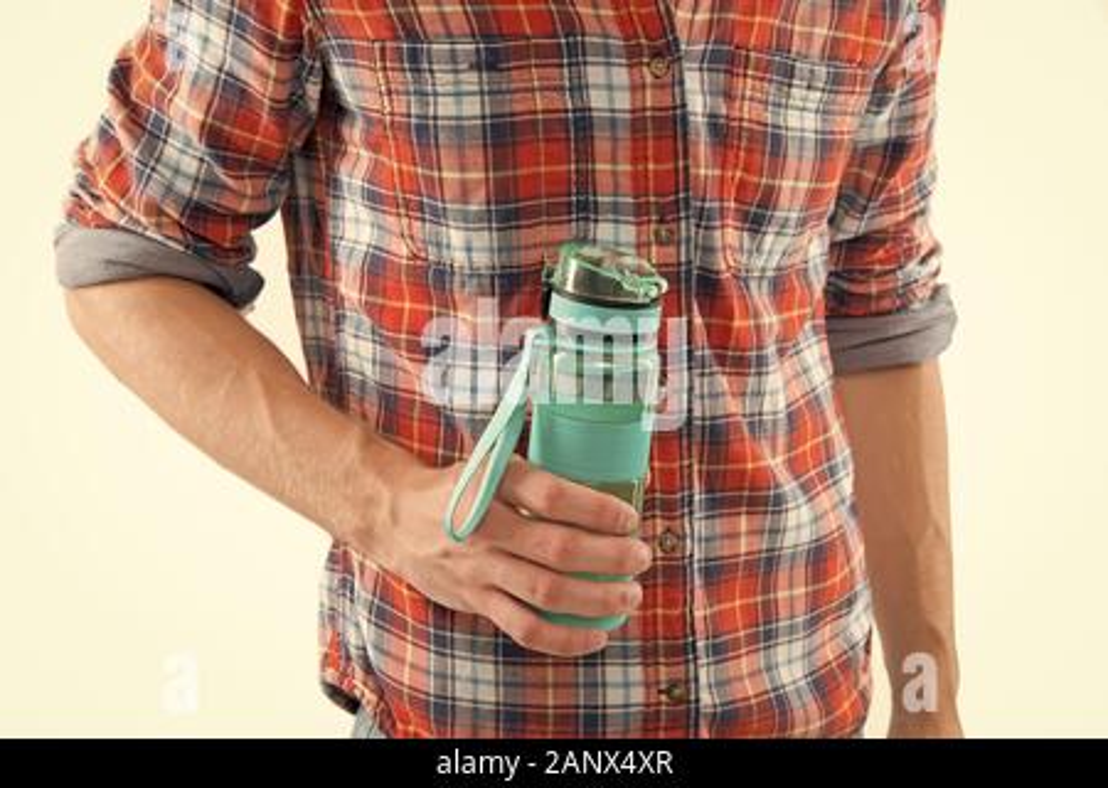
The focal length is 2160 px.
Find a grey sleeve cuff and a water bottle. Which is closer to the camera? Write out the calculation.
Grey sleeve cuff: pixel (144, 262), depth: about 129.2 cm
Water bottle: pixel (577, 390), depth: about 116.8 cm
Compare the depths: 116.8 < 129.2
Closer: water bottle
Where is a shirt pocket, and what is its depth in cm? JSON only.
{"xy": [476, 148], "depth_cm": 127.6}
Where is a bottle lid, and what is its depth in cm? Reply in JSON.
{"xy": [604, 277], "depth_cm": 114.6}
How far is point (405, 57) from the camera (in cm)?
126.3
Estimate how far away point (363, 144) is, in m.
1.29
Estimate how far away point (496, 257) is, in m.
1.29
